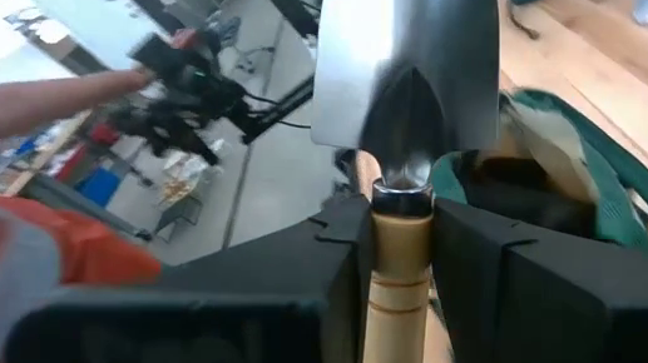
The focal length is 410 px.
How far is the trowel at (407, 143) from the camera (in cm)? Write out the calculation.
Real size ≈ 4.3 cm
Opposite edges: (327, 143), (493, 143)
Apparent size = 493 - 327 = 166 px
Distance = focal length × real size / apparent size = 410 × 4.3 / 166 = 10.6 cm
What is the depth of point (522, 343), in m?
0.06
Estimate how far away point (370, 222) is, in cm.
9.6
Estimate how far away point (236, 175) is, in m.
3.08
